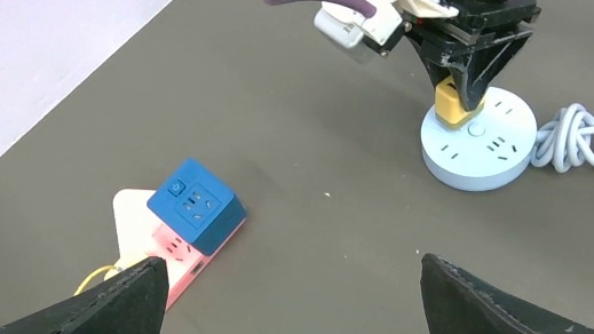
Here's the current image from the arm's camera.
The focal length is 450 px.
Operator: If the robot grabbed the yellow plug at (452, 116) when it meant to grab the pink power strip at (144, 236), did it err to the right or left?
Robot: right
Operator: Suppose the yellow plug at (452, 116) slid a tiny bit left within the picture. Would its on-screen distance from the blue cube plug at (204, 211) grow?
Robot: no
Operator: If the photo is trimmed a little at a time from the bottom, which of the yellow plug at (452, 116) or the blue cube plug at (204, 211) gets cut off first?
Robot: the blue cube plug
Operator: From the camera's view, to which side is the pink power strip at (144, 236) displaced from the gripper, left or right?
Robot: left
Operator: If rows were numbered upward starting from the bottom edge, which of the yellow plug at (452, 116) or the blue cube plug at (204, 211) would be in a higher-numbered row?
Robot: the yellow plug
